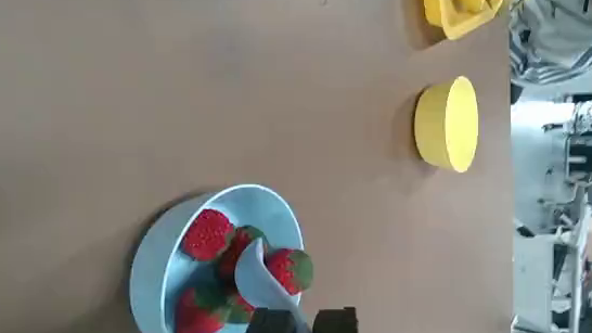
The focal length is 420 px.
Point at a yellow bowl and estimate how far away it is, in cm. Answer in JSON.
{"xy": [438, 137], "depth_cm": 48.9}
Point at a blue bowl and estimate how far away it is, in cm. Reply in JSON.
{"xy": [161, 268], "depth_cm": 21.2}
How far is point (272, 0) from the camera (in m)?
0.315
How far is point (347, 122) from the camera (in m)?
0.406
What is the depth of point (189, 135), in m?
0.267
